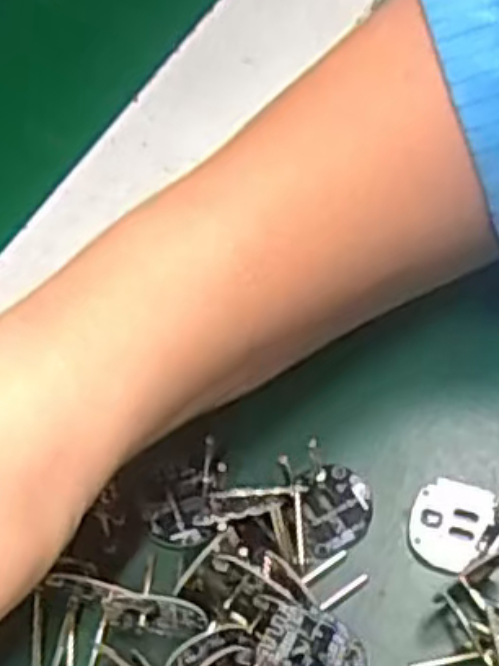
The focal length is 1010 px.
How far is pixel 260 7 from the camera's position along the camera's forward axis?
363mm

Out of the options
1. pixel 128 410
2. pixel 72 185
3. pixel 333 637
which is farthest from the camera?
pixel 72 185

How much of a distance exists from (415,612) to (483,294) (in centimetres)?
9.1

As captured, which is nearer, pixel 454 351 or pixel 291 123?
pixel 291 123

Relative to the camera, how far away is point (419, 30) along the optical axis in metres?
0.243

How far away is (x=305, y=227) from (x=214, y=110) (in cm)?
13.2

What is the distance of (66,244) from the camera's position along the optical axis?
30.9 centimetres

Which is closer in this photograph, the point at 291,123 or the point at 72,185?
the point at 291,123

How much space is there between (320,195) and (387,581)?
95 mm

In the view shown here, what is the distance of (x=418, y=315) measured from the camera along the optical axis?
0.280m

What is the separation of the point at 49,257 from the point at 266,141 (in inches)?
3.99

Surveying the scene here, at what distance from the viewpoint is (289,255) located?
21.5cm

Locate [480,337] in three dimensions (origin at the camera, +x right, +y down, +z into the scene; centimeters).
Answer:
(6.3, 0.2, 28.1)

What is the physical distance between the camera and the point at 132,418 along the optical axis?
0.191 meters

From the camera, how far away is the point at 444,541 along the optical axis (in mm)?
248

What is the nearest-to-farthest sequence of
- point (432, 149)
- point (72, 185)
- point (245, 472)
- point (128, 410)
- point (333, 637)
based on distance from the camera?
point (128, 410) → point (333, 637) → point (432, 149) → point (245, 472) → point (72, 185)

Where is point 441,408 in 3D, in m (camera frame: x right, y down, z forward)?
(0.052, 0.021, 0.273)

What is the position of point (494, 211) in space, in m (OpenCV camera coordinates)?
(0.058, -0.028, 0.247)

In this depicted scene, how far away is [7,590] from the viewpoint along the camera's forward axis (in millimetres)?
171

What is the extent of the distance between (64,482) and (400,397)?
12.1cm

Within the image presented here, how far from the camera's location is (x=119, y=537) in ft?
0.820

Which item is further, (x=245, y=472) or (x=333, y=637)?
(x=245, y=472)

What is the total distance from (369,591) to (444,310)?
82mm
